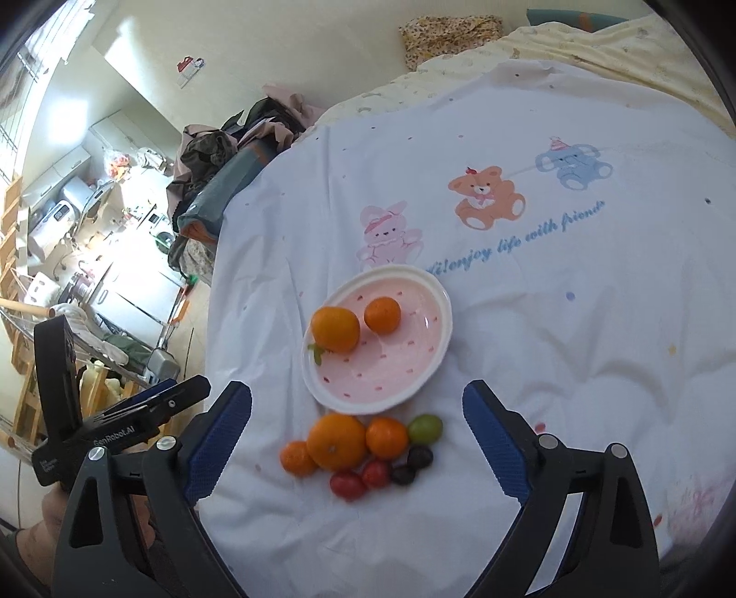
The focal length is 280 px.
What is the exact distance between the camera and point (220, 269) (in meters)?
0.548

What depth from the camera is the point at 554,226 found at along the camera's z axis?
10.81 inches

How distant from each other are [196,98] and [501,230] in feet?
5.860

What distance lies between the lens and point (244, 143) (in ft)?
2.783

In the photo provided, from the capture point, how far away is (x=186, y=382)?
0.176 meters

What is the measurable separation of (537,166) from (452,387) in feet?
1.154

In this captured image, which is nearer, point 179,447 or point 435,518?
point 179,447

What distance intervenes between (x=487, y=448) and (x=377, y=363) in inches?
9.78

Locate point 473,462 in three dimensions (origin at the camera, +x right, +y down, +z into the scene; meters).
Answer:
(0.101, 0.137, 0.205)

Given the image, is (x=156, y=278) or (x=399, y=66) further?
(x=156, y=278)

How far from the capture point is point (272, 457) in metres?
0.300

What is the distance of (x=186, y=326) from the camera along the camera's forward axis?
197.9 cm

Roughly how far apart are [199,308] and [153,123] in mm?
2359

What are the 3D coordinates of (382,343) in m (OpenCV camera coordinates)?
(0.032, 0.045, 0.343)

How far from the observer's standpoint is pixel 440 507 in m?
0.191

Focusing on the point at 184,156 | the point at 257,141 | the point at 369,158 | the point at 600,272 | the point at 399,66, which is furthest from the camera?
the point at 399,66

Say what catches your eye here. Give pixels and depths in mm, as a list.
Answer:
- sheet (529,331): 241 mm

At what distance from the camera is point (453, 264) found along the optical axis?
338 mm
